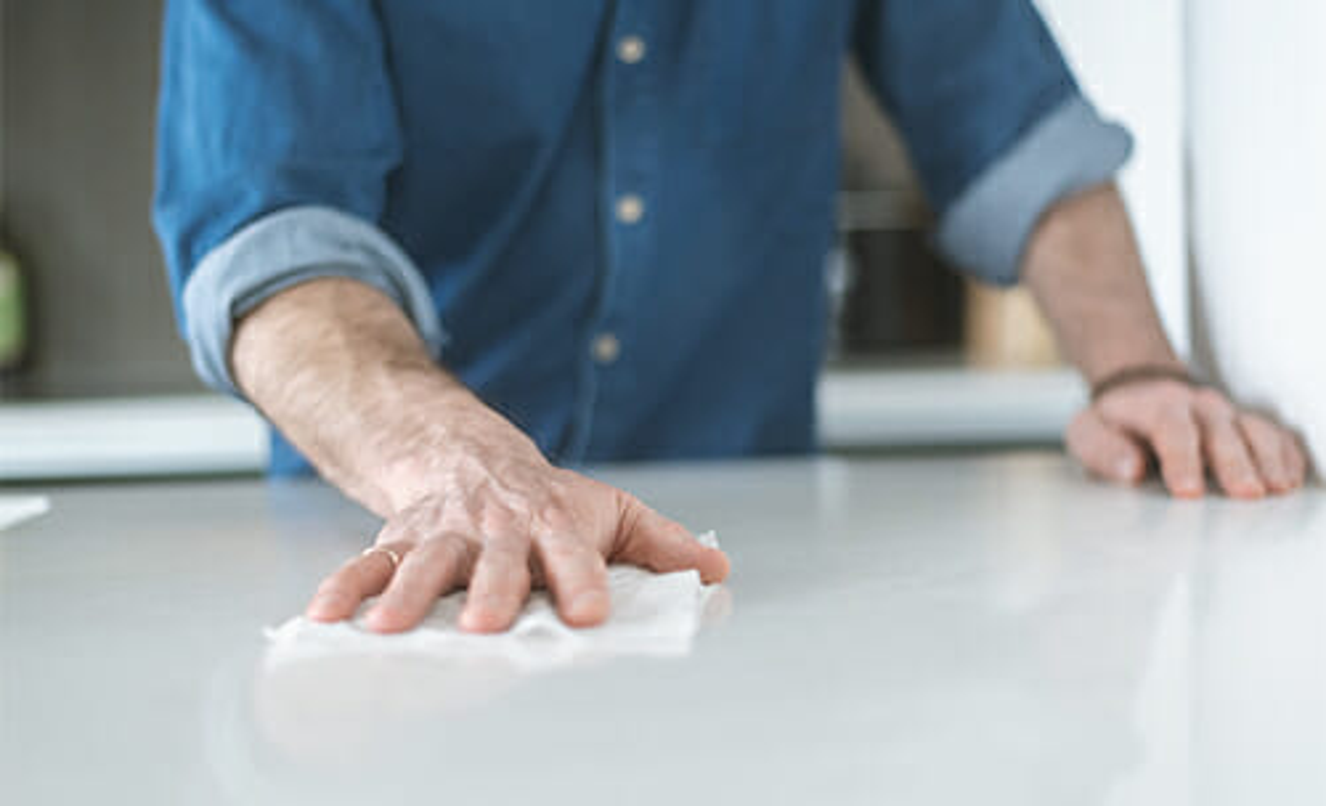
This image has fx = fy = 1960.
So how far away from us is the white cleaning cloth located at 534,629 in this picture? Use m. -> Somewhere near 0.947 m.
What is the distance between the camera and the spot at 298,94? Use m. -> Close to 1.413 m.
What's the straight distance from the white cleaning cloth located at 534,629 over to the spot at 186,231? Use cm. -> Best guess: 53.6 cm.
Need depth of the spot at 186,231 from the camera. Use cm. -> The camera is 135.3 cm from the spot at 186,231.
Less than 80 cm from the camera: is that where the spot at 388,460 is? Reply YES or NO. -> NO
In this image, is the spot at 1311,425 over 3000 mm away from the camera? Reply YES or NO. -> NO
